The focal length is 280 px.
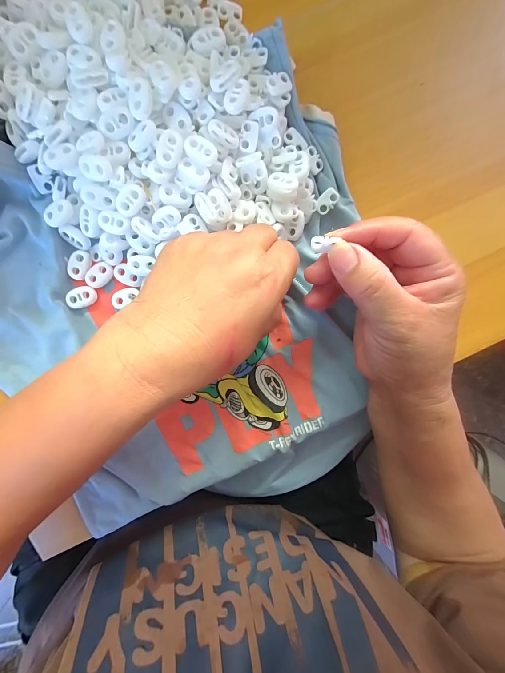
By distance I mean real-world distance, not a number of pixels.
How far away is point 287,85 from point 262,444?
10.37 inches

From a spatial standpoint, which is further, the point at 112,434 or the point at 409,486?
the point at 409,486

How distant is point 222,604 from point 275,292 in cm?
22.1

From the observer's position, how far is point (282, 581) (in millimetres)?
206

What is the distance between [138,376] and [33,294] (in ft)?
0.496

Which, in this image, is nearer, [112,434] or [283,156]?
[112,434]

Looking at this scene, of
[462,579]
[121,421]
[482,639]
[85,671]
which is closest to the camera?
[121,421]

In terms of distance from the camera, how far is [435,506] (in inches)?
8.54

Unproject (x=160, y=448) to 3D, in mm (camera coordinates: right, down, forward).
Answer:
(-75, 91, 227)

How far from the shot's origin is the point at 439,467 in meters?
0.201

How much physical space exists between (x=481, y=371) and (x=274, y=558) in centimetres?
87.8

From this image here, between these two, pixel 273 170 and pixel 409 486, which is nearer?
pixel 273 170

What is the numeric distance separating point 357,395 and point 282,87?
232 mm

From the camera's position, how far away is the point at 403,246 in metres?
0.152

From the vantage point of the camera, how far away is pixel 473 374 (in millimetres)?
809

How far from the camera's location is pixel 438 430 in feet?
0.606

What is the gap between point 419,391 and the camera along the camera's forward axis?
172 millimetres

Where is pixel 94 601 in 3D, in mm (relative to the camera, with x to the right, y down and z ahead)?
(-107, 179, 187)

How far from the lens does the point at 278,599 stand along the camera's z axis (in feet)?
0.649

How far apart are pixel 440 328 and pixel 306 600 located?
8.01 inches

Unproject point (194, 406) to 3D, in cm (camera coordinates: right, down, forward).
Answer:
(-4.7, 5.7, 22.7)

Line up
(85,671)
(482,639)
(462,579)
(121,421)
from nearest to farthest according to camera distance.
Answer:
1. (121,421)
2. (85,671)
3. (482,639)
4. (462,579)

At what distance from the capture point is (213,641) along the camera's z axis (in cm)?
17.5
